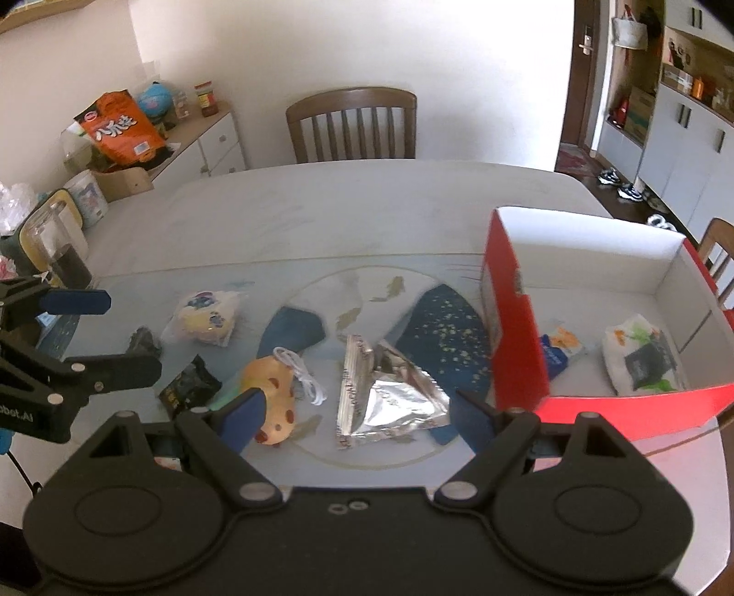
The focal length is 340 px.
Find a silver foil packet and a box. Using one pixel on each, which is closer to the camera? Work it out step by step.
Silver foil packet: pixel (388, 398), depth ≈ 27.7 cm
Box: pixel (587, 272), depth ≈ 35.3 cm
Compare the depths: 27.7 < 35.3
Closer to the camera: silver foil packet
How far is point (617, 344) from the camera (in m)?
0.28
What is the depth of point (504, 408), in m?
0.27
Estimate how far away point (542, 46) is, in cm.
81.6
